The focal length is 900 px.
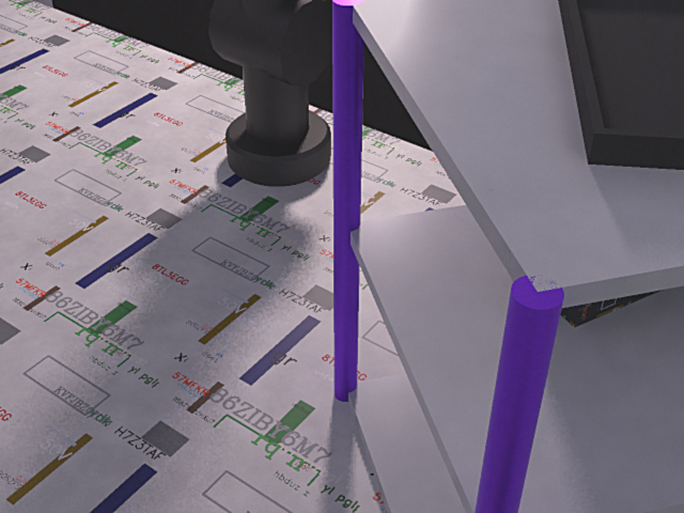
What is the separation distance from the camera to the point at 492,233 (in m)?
0.33

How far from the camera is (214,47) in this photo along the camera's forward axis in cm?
83.6

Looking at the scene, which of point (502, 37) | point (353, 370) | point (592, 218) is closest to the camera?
point (592, 218)

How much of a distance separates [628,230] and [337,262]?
0.927 ft

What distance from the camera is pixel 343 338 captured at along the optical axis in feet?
2.05

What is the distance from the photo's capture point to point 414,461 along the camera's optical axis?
24.18 inches

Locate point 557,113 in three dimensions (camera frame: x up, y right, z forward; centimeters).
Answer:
(6.1, 9.2, 38.7)

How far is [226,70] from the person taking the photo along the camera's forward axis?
1.60 meters

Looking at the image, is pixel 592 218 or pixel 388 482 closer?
pixel 592 218

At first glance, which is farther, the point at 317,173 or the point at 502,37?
the point at 317,173

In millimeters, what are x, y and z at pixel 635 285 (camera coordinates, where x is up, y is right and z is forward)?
(-10, 100, 309)

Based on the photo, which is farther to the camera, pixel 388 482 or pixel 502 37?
pixel 388 482

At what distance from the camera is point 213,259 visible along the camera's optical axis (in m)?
0.80

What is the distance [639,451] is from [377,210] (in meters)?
0.45

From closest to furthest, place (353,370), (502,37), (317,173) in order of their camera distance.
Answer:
(502,37), (353,370), (317,173)

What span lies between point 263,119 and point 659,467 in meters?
0.54

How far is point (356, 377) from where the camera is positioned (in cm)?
65.8

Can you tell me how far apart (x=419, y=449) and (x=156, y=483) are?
0.592 feet

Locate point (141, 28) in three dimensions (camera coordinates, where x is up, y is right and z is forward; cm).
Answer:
(42.6, -37.5, 168.7)

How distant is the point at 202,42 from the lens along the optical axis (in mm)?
1604

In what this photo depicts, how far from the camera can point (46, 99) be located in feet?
3.32

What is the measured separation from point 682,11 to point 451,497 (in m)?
0.33

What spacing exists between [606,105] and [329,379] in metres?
0.36
